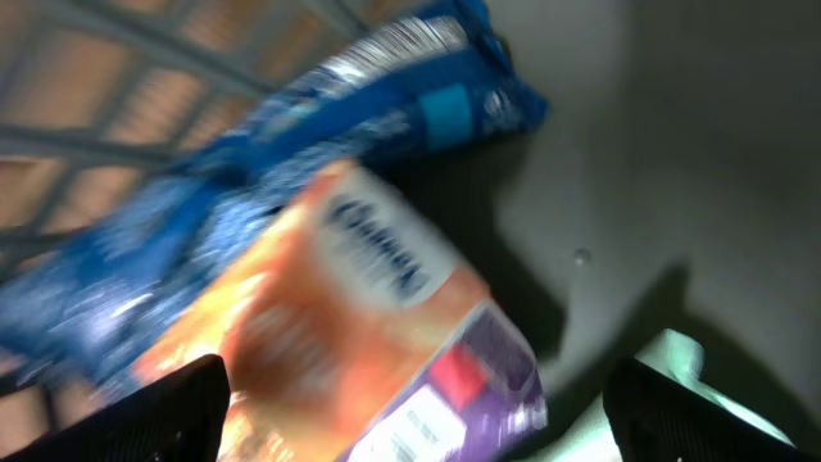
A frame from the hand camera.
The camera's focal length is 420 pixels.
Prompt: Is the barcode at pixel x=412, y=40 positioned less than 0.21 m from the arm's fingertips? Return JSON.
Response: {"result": true}

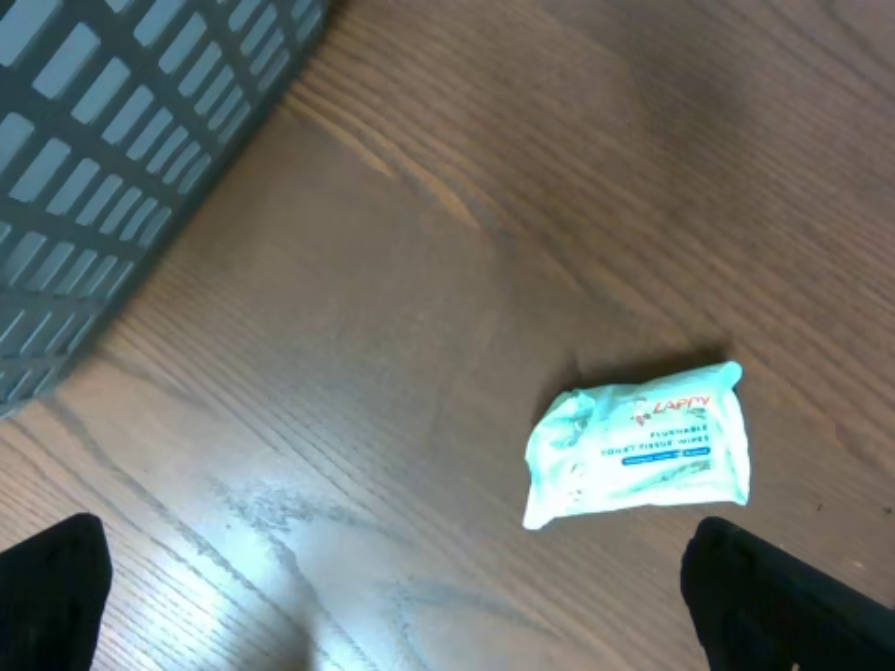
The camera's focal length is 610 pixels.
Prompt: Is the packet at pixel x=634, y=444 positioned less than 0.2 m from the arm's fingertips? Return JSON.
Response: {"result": false}

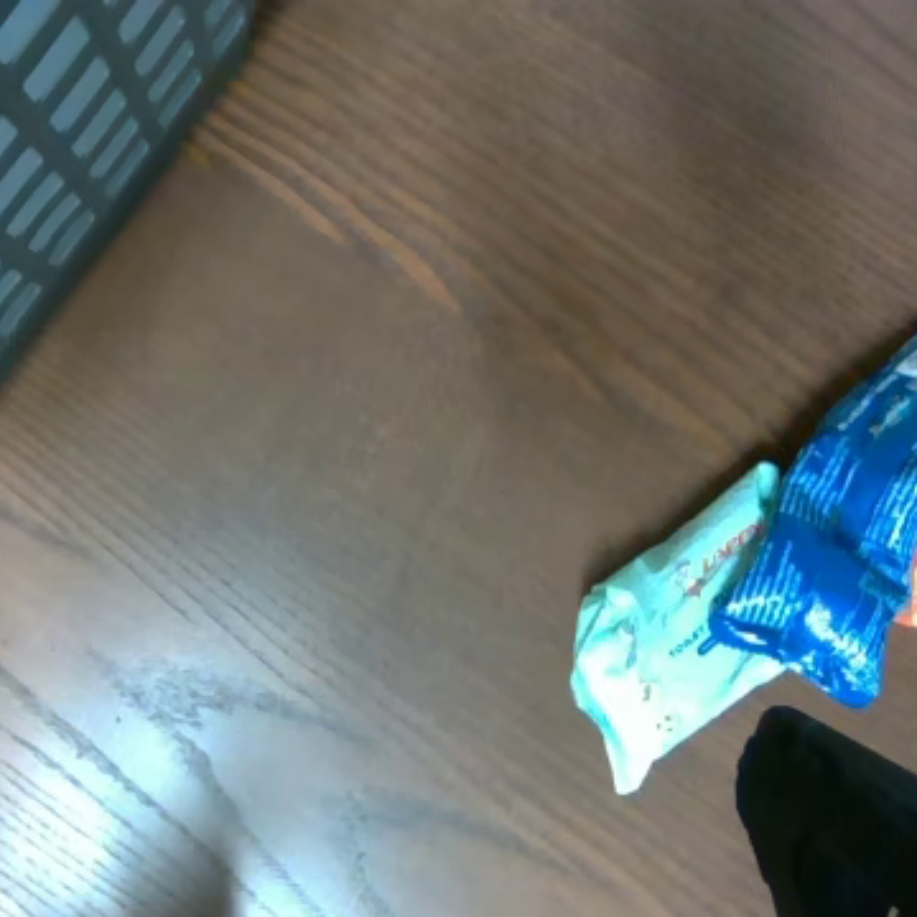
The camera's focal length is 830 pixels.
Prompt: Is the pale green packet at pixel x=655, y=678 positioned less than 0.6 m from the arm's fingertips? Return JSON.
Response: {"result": true}

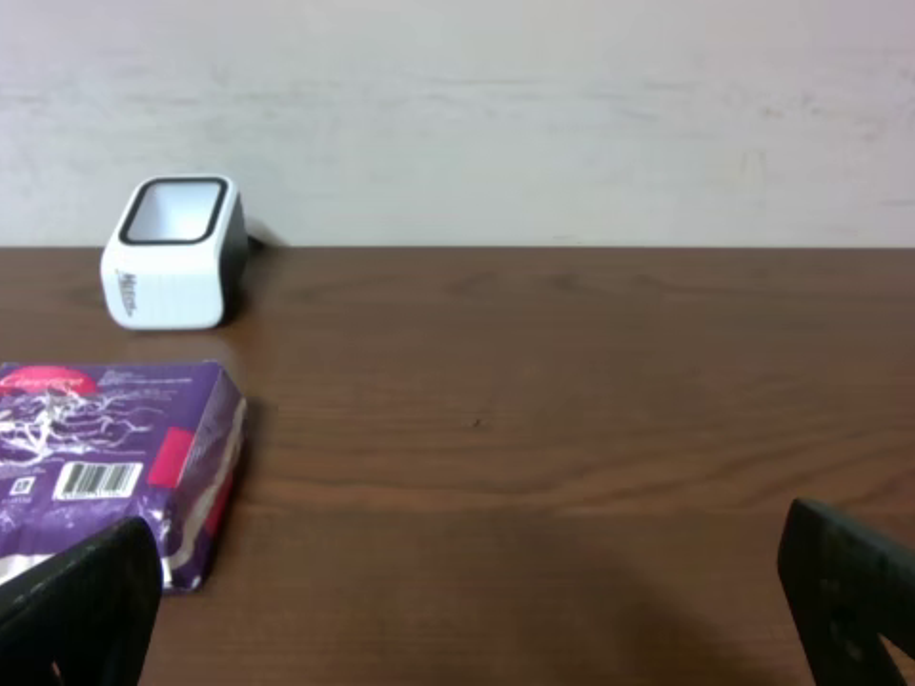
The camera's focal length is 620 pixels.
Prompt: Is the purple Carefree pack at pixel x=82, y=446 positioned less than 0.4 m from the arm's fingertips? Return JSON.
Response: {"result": true}

